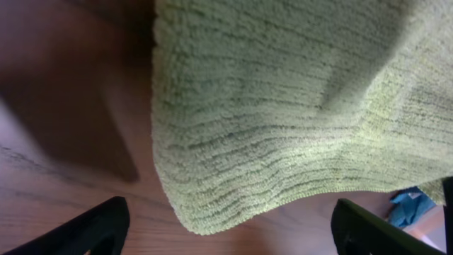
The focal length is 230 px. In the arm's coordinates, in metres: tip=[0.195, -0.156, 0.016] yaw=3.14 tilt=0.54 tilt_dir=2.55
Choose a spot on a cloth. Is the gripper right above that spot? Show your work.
Cloth: at (302, 86)
Spot straight below the gripper: (221, 201)
Offset right in the image ≈ 0.047 m
Offset up in the image ≈ 0.036 m
Image right, in the arm's axes = (cos(yaw), sin(yaw)) = (cos(3.14), sin(3.14)) = (-1.000, 0.002)
Image up, in the arm's axes = (-sin(yaw), cos(yaw)) = (-0.002, -1.000)
Move = offset right · image right + offset up · image up = 0.047 · (-1.000, 0.002) + 0.036 · (-0.002, -1.000) = (-0.047, -0.036) m
New position = tip + move = (0.195, -0.156) + (-0.047, -0.036) = (0.148, -0.192) m
Distance to move = √((-0.047)² + (-0.036)²) = 0.059 m
Lined up (within 0.02 m)? 0.059 ≥ 0.02, so no
